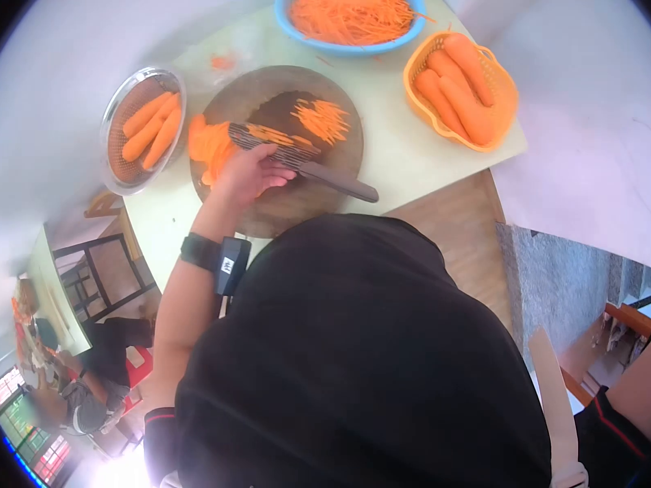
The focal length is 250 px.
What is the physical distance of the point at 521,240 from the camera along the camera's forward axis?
1.066 m

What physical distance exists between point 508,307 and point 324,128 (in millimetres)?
1579

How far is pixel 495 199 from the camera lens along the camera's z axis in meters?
1.142

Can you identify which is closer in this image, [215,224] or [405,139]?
[215,224]

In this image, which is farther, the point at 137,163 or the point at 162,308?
the point at 137,163

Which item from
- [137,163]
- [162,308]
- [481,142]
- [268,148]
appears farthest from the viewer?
[137,163]

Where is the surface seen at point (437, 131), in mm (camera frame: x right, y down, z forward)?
(188, -190, 361)

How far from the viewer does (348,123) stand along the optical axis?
41.0cm

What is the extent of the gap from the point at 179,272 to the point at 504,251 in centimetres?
151.7

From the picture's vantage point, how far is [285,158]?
35.4 centimetres

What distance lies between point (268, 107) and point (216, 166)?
989 millimetres

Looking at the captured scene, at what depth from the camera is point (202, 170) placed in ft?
1.420

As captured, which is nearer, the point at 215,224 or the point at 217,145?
the point at 215,224

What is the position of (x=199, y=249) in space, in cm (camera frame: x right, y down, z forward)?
(-15.2, 0.7, 27.6)

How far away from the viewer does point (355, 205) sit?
464mm

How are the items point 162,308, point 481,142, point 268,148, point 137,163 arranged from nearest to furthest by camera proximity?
point 162,308
point 268,148
point 481,142
point 137,163

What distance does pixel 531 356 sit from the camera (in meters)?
1.194

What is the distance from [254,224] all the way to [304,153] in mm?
162

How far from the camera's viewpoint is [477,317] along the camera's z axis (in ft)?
0.564

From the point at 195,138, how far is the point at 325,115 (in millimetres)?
252

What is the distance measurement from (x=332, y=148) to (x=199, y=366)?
1.307 feet

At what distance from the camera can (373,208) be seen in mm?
474

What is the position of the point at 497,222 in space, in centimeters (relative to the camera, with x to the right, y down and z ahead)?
(96.9, -11.5, 116.6)
